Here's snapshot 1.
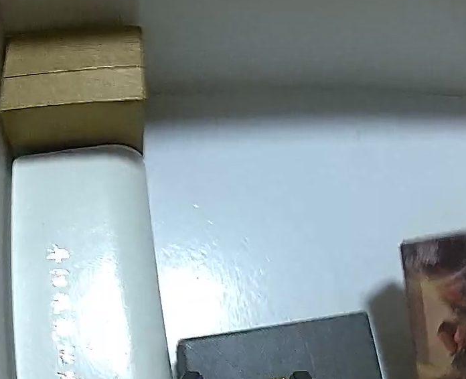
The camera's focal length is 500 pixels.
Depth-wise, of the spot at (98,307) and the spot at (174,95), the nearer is the spot at (98,307).
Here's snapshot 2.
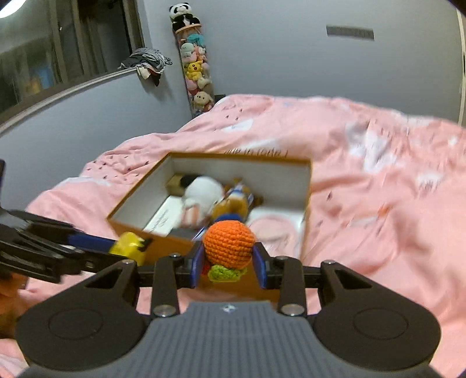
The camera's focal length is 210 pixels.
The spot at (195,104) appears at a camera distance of 2.10 metres.
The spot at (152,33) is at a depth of 1.49 metres.
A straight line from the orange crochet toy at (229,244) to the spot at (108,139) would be 1.63 metres long.
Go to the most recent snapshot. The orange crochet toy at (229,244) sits 0.13 metres from the camera.
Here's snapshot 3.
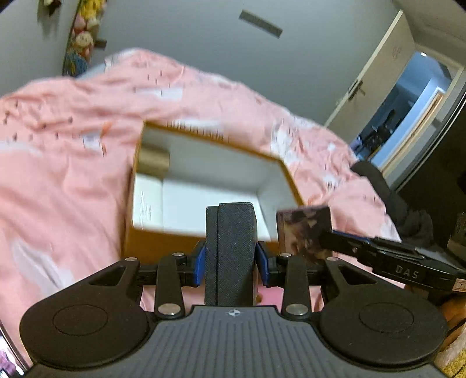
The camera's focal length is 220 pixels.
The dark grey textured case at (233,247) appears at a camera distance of 0.13 metres.
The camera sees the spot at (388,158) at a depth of 2.85 metres.
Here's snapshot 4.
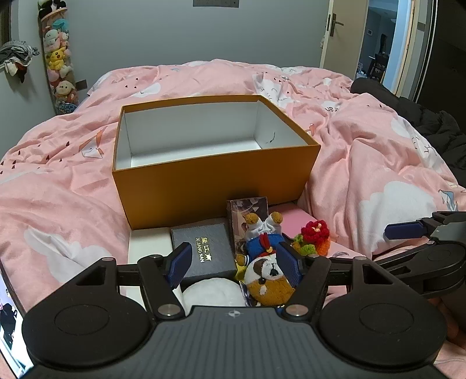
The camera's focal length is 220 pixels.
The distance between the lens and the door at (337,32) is 1.51 metres.
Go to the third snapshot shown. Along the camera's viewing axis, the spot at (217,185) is 0.49 metres out.
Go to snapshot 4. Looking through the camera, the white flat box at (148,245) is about 0.27 metres away.
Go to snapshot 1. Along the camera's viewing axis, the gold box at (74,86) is 0.19 metres out.
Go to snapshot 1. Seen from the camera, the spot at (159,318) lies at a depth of 0.19 metres.
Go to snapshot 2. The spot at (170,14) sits 1.56 metres from the camera.
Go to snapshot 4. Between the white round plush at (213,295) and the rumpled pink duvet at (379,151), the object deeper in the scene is the rumpled pink duvet.
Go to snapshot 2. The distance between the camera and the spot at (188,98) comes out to 2.13 metres.
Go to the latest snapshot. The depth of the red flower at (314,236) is 0.25 metres.
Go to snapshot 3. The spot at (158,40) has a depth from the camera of 1.48 metres.
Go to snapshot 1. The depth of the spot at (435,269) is 0.18 metres.
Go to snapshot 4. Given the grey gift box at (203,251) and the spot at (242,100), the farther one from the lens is the spot at (242,100).
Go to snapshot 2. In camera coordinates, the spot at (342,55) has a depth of 1.39 metres.
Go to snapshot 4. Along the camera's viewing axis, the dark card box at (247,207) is 0.31 metres out.
